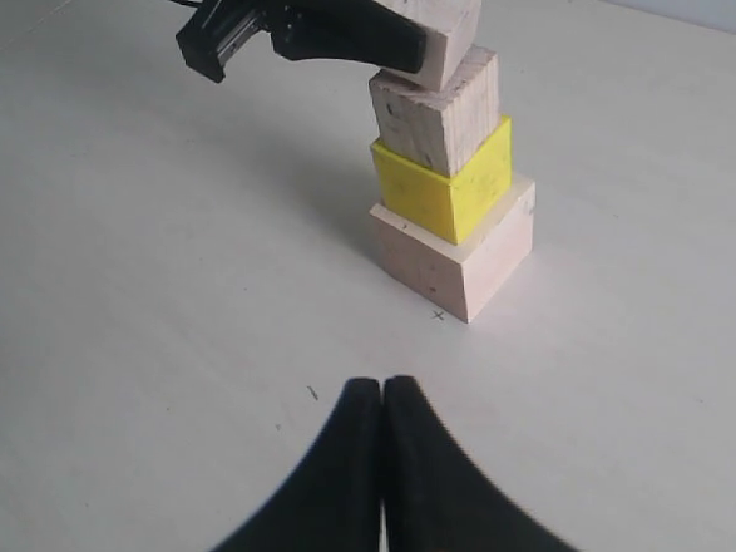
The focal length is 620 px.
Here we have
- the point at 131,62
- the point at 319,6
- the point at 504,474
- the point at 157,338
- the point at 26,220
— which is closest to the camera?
the point at 319,6

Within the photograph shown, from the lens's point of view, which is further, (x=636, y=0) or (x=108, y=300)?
(x=636, y=0)

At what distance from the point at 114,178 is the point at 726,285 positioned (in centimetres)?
53.7

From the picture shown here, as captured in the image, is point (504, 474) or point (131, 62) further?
point (131, 62)

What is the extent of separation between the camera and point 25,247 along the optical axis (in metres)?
0.58

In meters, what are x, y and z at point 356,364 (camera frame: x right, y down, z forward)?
(-0.008, 0.064, 0.453)

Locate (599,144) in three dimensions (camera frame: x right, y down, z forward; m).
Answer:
(0.199, -0.112, 0.526)

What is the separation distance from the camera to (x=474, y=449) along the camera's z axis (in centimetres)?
40.6

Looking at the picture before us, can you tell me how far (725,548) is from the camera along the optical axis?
0.35 meters

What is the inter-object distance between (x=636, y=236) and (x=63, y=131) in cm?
57.4

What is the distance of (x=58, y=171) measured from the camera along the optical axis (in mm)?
626

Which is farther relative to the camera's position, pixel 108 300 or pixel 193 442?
pixel 108 300

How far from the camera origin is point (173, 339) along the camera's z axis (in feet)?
1.62

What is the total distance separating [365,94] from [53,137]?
1.102 ft

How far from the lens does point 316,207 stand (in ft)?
1.77

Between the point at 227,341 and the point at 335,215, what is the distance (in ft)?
0.46

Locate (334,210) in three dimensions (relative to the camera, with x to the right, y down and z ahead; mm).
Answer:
(-29, -57, 535)

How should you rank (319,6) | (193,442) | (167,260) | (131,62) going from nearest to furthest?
1. (319,6)
2. (193,442)
3. (167,260)
4. (131,62)

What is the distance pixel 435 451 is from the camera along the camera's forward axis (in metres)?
0.09

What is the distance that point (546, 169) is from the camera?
52.1 centimetres

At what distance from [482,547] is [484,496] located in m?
0.01

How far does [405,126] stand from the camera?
333 mm

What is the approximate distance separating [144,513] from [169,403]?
0.08m
